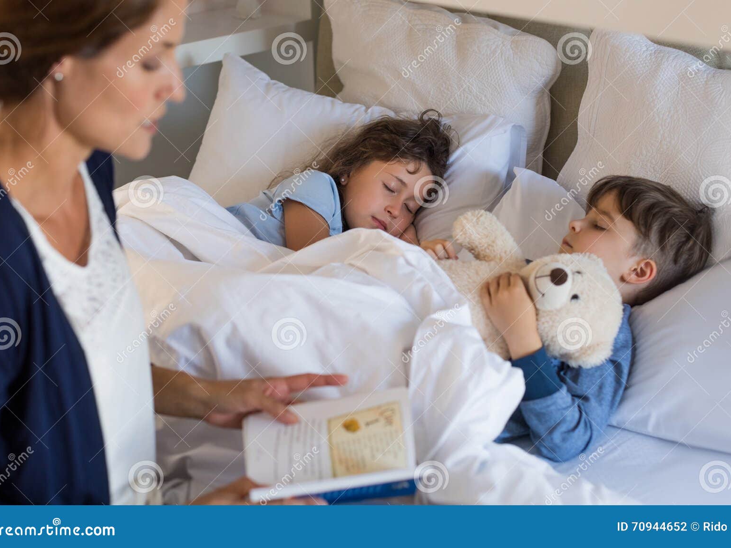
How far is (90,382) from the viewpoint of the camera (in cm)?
54

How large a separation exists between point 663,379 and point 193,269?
0.68m

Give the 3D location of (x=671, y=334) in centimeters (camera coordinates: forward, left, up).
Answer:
(99, -45, -9)

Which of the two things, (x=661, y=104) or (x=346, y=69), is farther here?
(x=346, y=69)

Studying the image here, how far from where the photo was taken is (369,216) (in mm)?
1361

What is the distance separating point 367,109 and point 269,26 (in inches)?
17.7

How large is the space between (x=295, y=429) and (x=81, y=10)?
45 cm

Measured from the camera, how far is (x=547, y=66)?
1413 mm

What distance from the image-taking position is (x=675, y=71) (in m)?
1.19

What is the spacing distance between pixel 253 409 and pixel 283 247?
1.43 ft

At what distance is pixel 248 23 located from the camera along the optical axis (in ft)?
5.86

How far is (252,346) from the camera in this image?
0.82 meters

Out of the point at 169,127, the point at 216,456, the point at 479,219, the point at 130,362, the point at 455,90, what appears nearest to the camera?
the point at 130,362

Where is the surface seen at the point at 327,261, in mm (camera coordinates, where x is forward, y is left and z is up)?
(1030, 58, 19)

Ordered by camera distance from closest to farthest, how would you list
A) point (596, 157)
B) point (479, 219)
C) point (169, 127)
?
point (479, 219), point (596, 157), point (169, 127)

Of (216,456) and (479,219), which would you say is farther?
(479,219)

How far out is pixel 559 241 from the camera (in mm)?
1227

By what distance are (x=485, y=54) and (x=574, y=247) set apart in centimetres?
57

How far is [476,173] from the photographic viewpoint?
1.40 m

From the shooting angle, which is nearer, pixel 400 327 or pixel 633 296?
pixel 400 327

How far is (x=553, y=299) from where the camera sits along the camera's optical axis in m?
0.92

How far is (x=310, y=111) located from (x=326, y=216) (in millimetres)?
334

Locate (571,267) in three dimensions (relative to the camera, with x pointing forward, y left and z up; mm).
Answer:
(947, -289, 9)
